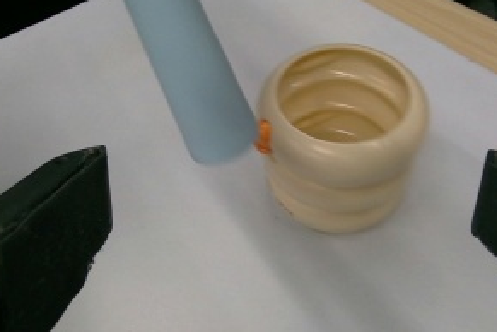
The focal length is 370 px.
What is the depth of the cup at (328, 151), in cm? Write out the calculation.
True size ≈ 12.4 cm
Opposite edges: (302, 223), (367, 48)
Size in pixels = √((367 - 302)² + (223 - 48)²) = 187 px
Depth = focal length · true size / size in pixels = 370 · 12.4 / 187 = 24.5 cm
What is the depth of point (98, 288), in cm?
26.4
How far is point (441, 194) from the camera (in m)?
0.277
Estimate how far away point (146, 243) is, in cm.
28.1
